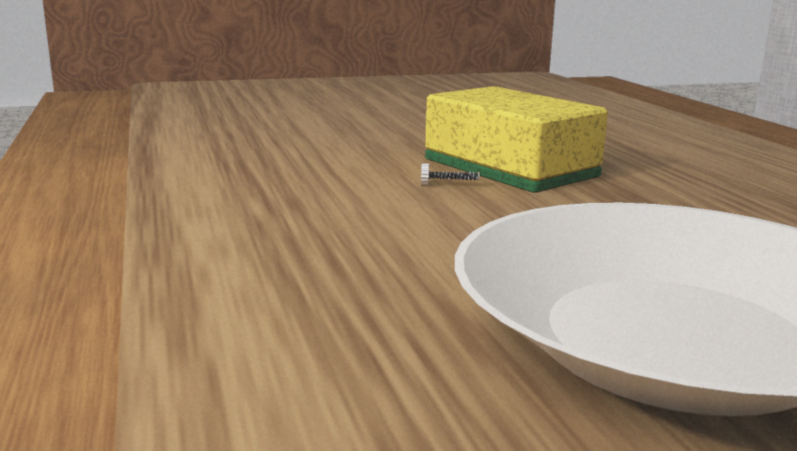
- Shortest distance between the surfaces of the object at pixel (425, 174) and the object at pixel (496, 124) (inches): 0.6
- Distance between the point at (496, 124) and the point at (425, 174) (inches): 1.9
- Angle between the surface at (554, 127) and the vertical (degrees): 0
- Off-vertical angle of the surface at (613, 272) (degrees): 61
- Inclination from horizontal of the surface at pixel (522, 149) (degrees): 90
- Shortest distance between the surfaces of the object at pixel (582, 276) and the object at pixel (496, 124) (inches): 3.7
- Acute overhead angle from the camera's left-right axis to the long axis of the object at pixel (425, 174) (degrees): 3
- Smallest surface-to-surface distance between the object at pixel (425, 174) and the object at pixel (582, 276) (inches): 4.2
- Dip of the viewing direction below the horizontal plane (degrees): 19
